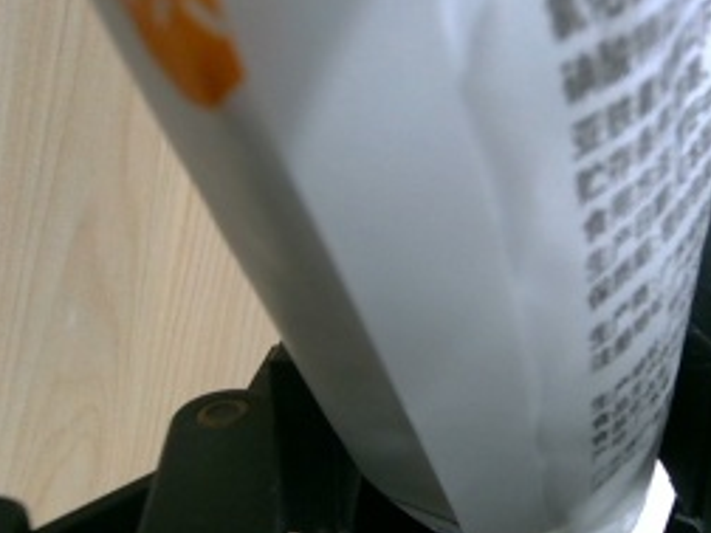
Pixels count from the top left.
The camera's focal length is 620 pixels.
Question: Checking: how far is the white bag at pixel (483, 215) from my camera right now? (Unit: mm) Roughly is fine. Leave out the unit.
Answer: 48

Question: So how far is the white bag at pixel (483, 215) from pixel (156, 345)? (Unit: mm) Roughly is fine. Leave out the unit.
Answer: 244

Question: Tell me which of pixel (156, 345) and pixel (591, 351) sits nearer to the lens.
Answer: pixel (591, 351)

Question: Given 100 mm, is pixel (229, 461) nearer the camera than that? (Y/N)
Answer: Y

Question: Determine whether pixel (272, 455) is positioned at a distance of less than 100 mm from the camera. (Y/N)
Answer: Y

